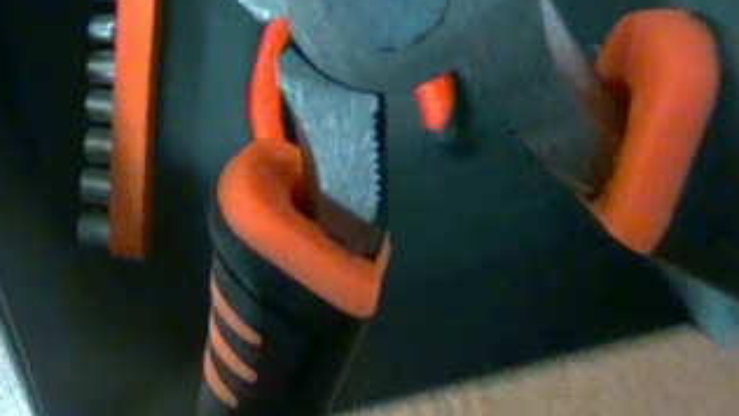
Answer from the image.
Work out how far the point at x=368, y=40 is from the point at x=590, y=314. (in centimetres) 18.0 cm
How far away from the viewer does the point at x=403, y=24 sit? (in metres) About 0.071 m from the camera.
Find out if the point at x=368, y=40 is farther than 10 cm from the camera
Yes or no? no
